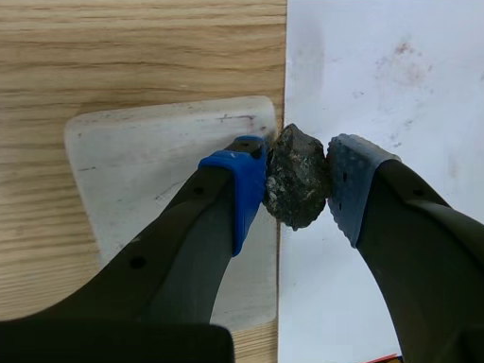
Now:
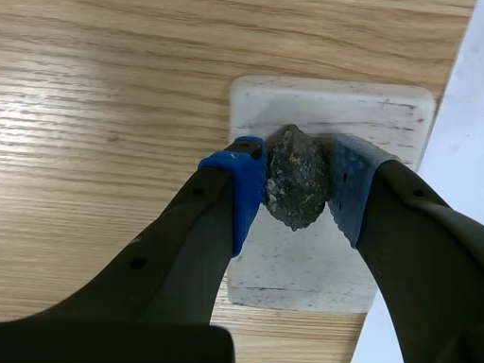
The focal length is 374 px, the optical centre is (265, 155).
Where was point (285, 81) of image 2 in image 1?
[121, 114]
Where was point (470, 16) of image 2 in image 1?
[285, 23]
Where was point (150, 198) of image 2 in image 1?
[12, 261]
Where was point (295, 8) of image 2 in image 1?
[112, 40]
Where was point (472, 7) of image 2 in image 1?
[285, 14]
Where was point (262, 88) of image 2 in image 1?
[95, 125]
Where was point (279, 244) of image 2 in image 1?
hidden
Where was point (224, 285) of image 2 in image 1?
hidden
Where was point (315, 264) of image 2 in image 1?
hidden
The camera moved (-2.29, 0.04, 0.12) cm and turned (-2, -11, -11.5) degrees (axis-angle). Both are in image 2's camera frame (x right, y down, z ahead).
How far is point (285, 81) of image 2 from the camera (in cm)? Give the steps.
Same point in image 1: (121, 114)
Lens distortion: small
With the camera's turn undone = (121, 114) rotated by (2, 11, 11.5) degrees = (209, 83)
Disparity in x = 209 − 285 = -76 px
Pixels from centre = 209 − 265 = -56 px
Depth = (focal length × move right − pixels from centre × move ahead) / disparity = (374 × (-2.29) − (-56) × 0.12) / (-76) = (-856.46 − (-6.72)) / (-76) = -849.74 / (-76) = 11.2 cm
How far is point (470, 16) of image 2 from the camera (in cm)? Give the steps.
Same point in image 1: (285, 23)
Lens distortion: small
With the camera's turn undone = (285, 23) rotated by (2, 11, 11.5) degrees = (388, 17)
Disparity in x = 388 − 470 = -82 px
Pixels from centre = 388 − 265 = 123 px
Depth = (focal length × move right − pixels from centre × move ahead) / disparity = (374 × (-2.29) − 123 × 0.12) / (-82) = (-856.46 − 14.76) / (-82) = -871.22 / (-82) = 10.6 cm
